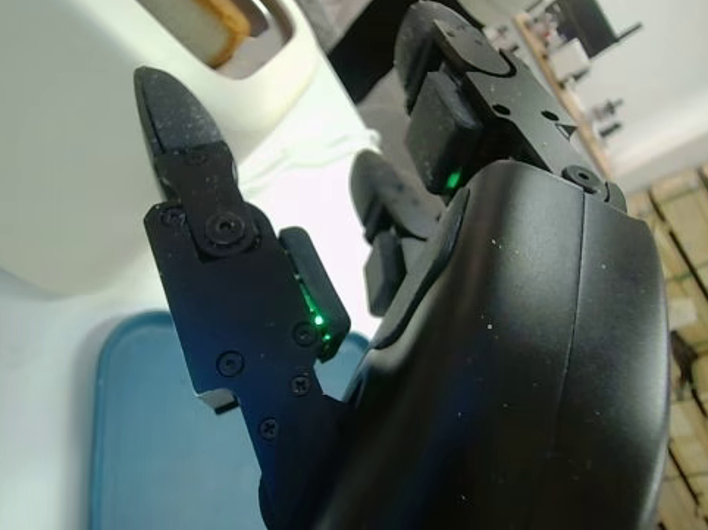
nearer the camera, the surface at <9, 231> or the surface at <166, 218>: the surface at <166, 218>
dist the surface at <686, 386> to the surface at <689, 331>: 1.2 feet
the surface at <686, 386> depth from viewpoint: 9.0 feet
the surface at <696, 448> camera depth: 9.0 feet
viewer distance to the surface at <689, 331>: 8.8 feet
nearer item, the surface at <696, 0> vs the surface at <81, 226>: the surface at <81, 226>
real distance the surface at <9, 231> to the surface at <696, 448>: 11.8 feet
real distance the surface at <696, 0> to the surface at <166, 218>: 11.9 feet
